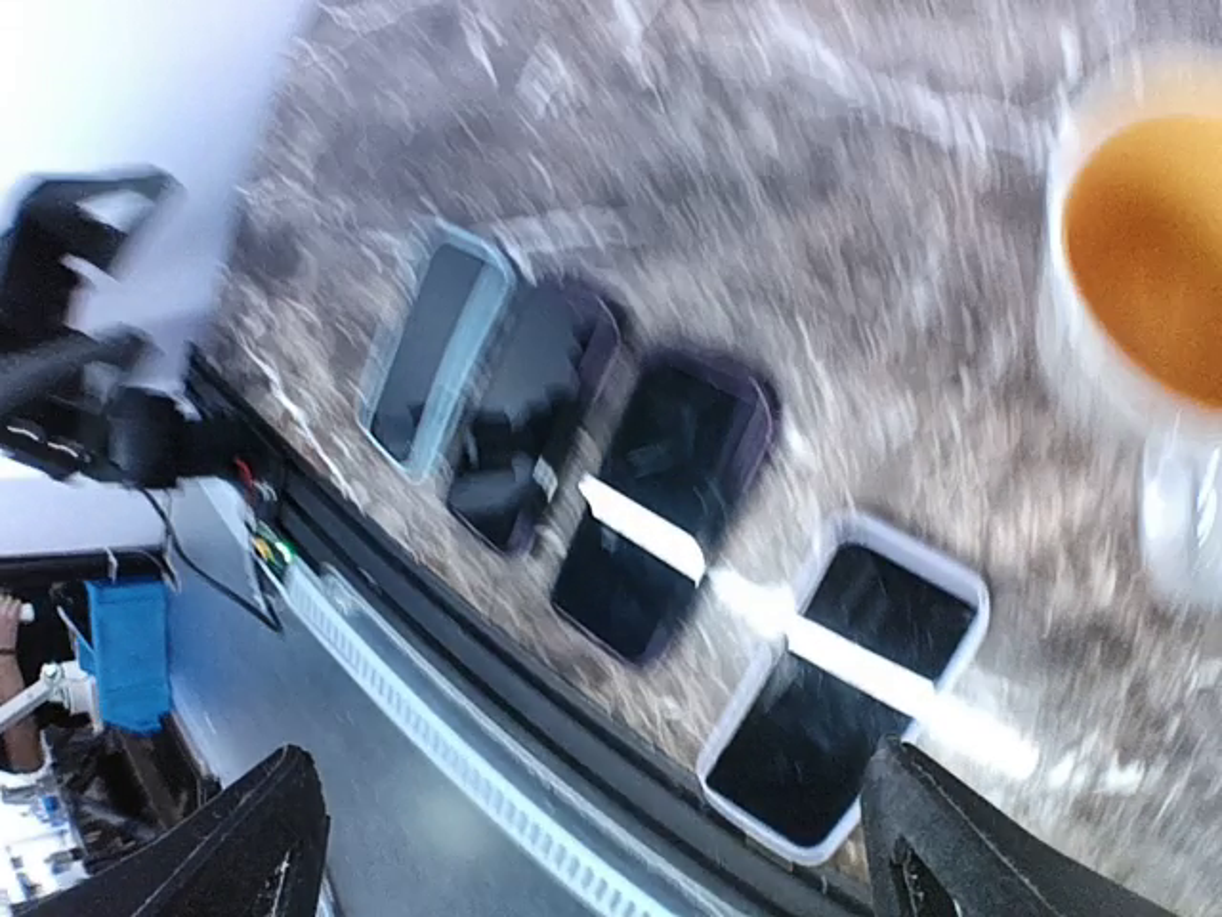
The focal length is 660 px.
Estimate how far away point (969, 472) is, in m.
0.23
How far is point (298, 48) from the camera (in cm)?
55.5
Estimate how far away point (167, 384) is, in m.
0.69
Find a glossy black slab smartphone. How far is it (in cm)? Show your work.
Pixel: (558, 344)
Opposite edges: (474, 530), (582, 283)
Apparent size = sqrt((582 - 474)^2 + (530 - 283)^2) = 270 px
Actual size: about 15.2 cm
Depth = focal length * actual size / apparent size = 660 * 15.2 / 270 = 37.2 cm
